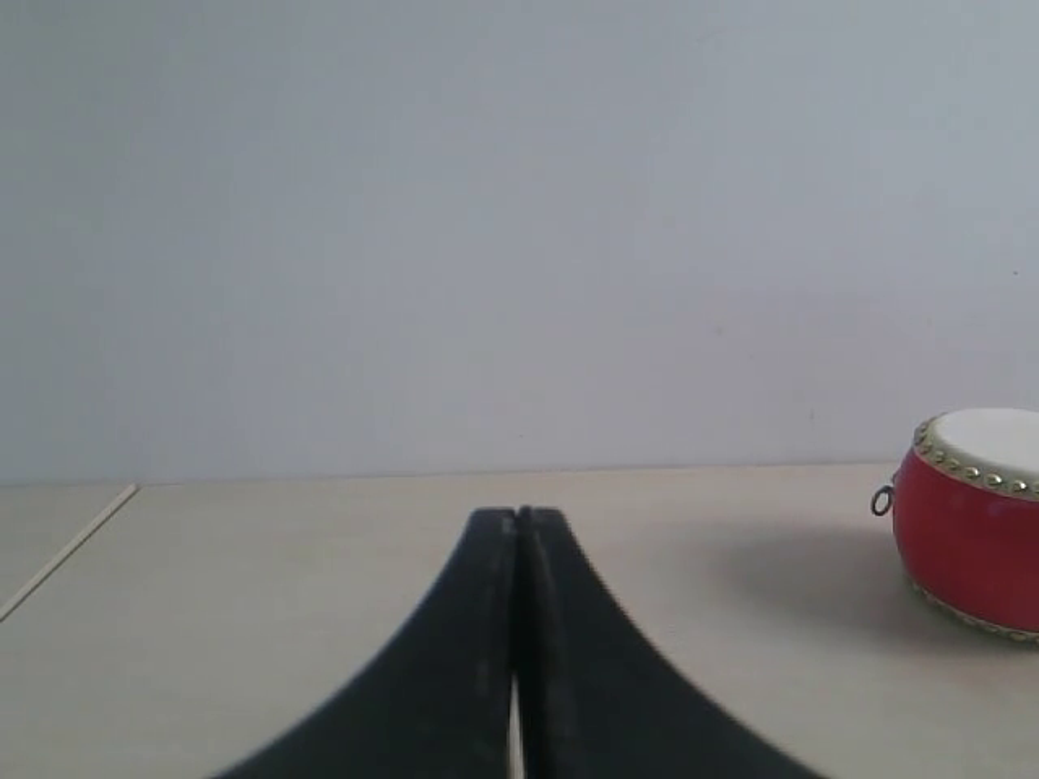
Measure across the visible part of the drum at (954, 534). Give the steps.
Real size ≈ 12.2 cm
Edge pixels: (954, 411), (954, 614)
Size in pixels = 614 - 411 = 203 px
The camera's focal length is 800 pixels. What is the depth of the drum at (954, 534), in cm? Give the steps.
Depth = focal length × real size / size in pixels = 800 × 12.2 / 203 = 48.1 cm
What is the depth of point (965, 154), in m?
0.60
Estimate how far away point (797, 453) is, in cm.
69.1
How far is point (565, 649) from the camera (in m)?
0.08
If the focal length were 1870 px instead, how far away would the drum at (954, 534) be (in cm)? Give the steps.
Depth = focal length × real size / size in pixels = 1870 × 12.2 / 203 = 112.4 cm
